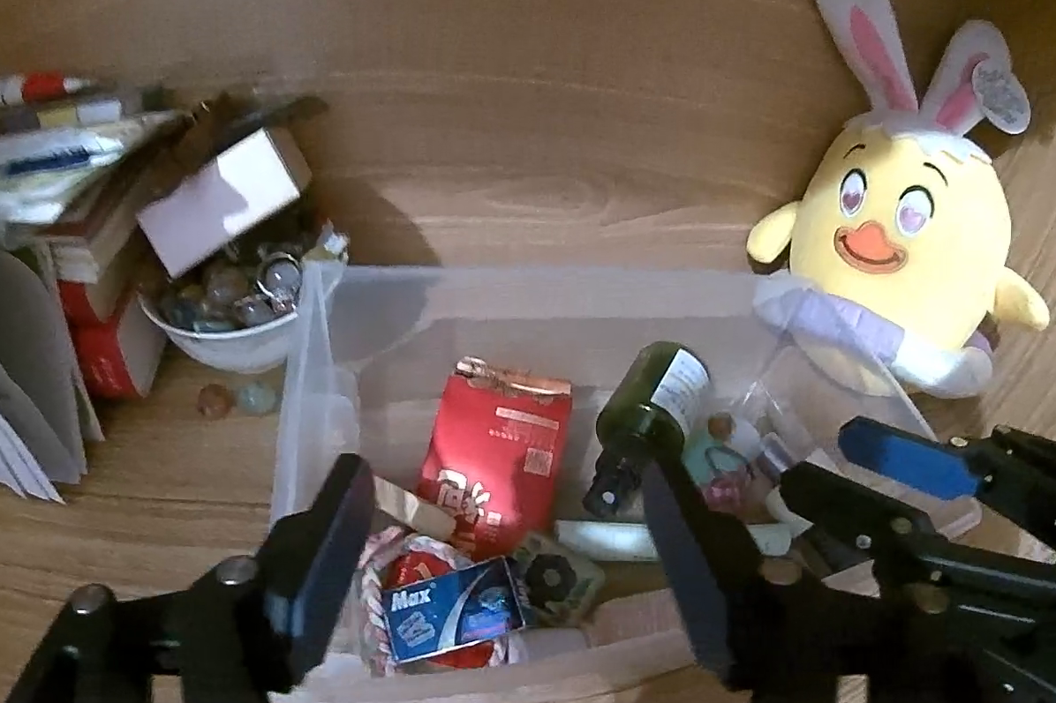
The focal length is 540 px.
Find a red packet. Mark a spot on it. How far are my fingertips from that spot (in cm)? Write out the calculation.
Where the fingertips would meet: pixel (509, 468), depth ~ 13.1 cm
Red packet: pixel (502, 423), depth ~ 22.4 cm
Forward = object depth - fingertip depth = 22.4 - 13.1 = 9.3 cm
Right of the fingertips ~ -0.3 cm
Down from the fingertips ~ 0.6 cm
Straight-line distance = sqrt(forward**2 + right**2 + down**2) = sqrt(9.3**2 + (-0.3)**2 + 0.6**2) = 9.3 cm
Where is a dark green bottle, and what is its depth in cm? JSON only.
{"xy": [650, 415], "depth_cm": 22.2}
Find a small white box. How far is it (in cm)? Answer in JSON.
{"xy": [257, 176], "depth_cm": 20.6}
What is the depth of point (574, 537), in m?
0.199
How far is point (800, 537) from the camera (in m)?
0.212
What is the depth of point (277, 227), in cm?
25.0
